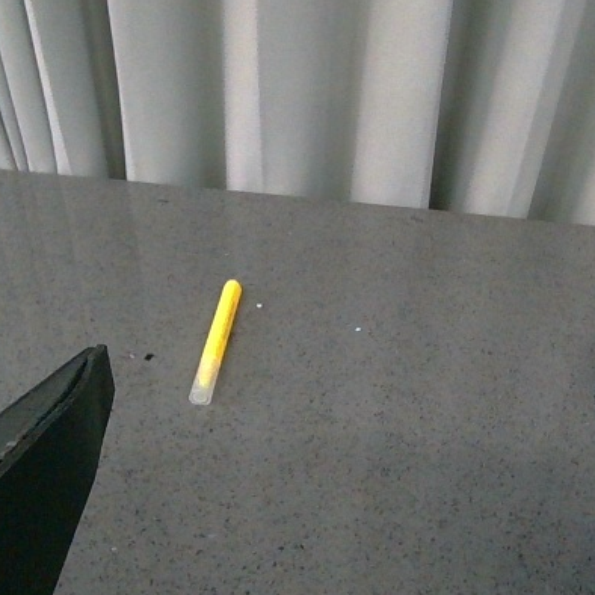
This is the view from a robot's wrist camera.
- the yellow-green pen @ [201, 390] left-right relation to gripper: Left
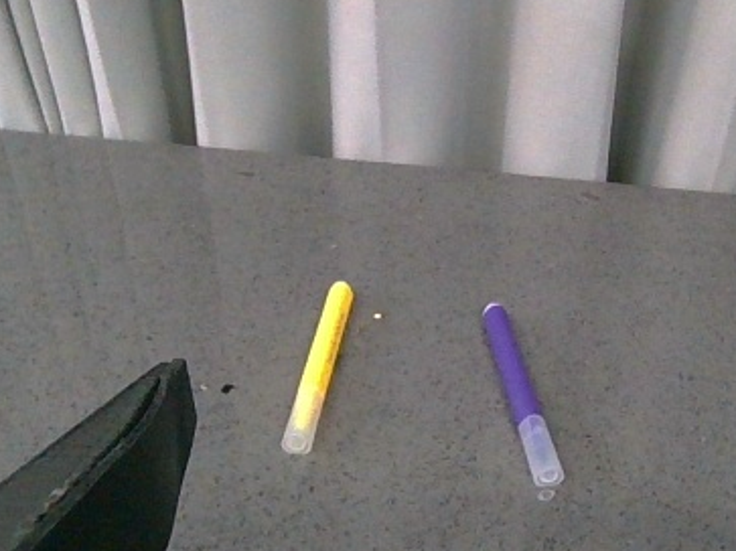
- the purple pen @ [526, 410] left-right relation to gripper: Right
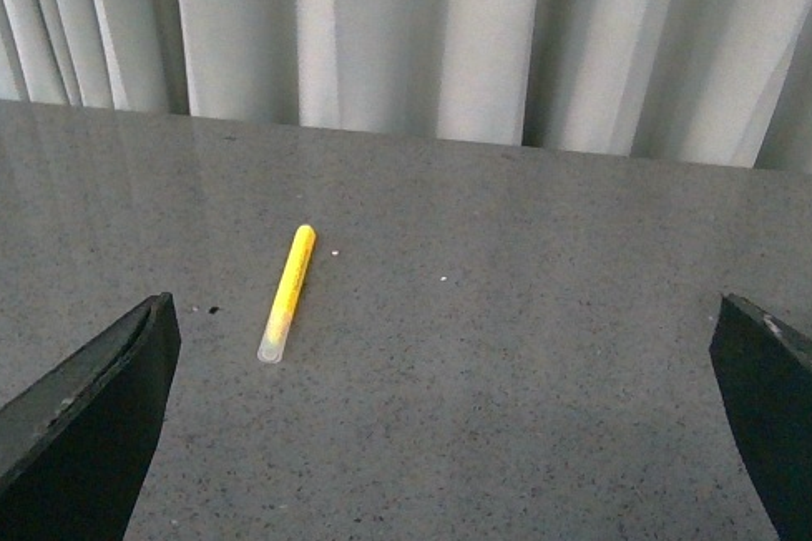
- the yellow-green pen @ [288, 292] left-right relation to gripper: Left
